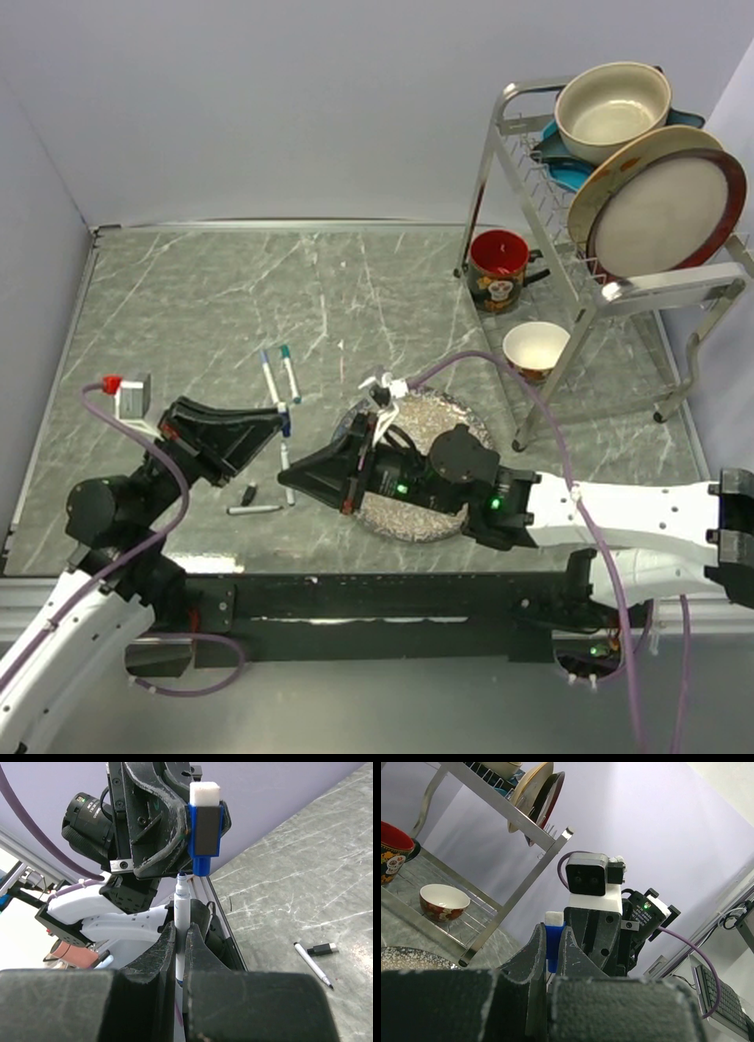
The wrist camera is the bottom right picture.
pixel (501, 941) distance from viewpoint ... 29.9 inches
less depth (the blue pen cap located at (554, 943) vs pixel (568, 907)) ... The blue pen cap located at (554, 943)
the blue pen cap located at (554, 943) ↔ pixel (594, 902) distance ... 5.6 inches
